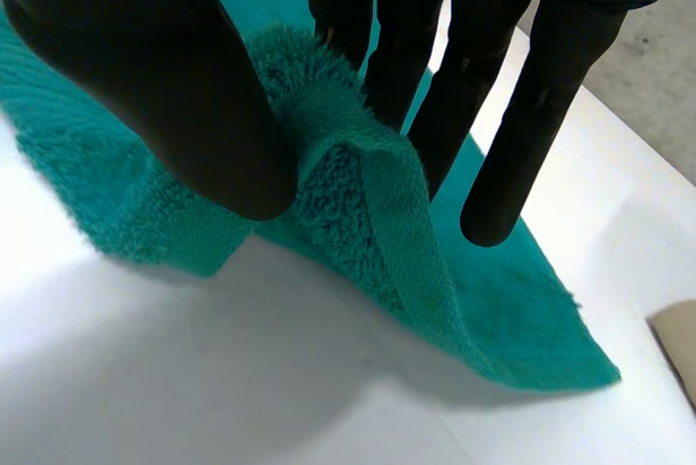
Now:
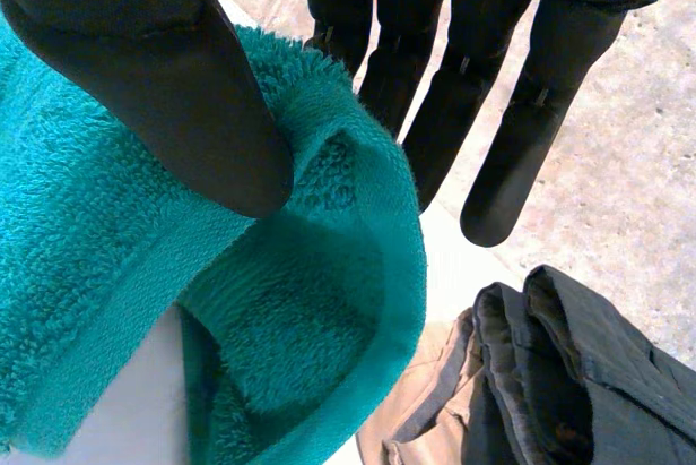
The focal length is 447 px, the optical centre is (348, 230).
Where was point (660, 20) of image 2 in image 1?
out of view
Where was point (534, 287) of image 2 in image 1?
out of view
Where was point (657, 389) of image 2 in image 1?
out of view
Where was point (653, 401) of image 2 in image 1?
out of view
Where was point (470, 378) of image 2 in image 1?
out of view
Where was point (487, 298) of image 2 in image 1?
out of view
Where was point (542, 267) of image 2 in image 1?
out of view
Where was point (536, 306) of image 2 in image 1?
out of view
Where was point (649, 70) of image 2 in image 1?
out of view
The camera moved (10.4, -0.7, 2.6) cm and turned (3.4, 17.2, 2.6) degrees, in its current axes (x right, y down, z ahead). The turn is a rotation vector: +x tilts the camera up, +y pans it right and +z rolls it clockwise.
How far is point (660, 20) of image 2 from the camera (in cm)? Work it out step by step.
Match in image 1: out of view, so can't triangulate
Depth by eye ≈ 45.6 cm
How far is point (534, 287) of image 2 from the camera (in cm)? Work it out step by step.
Match in image 1: out of view, so can't triangulate
Depth by eye ≈ 30.8 cm
